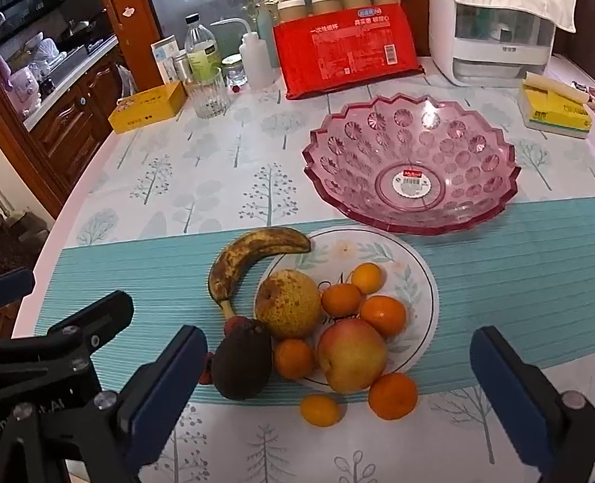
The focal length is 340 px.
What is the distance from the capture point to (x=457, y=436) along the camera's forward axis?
0.823 ft

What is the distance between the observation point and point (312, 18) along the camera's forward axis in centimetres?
52.8

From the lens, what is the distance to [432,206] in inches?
16.19

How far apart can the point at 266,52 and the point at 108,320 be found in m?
0.675

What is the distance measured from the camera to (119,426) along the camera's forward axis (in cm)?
6.8

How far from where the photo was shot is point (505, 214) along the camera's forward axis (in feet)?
1.257

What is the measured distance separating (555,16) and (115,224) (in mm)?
890

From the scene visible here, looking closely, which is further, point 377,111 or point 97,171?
point 97,171

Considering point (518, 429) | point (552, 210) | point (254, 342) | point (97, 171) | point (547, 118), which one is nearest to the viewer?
point (518, 429)

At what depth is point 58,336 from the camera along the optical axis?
0.336 ft

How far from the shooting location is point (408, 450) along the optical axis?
25.5 cm

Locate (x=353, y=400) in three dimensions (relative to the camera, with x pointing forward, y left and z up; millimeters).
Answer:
(296, -51, -154)

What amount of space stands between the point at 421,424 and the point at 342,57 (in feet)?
2.011

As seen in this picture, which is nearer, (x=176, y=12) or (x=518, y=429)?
(x=518, y=429)

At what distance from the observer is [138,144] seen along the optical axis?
0.656 metres

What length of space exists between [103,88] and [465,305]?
6.528 feet

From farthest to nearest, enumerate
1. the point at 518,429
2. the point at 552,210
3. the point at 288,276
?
1. the point at 552,210
2. the point at 288,276
3. the point at 518,429

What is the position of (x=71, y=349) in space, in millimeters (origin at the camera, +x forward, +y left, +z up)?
(102, 86, -40)

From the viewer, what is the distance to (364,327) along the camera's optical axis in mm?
281

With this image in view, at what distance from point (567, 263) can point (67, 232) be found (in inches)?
31.92

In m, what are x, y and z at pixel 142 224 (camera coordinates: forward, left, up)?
(0.499, 0.249, 0.025)

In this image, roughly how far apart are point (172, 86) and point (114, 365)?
62.5 centimetres

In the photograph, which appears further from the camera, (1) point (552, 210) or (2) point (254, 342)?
(1) point (552, 210)
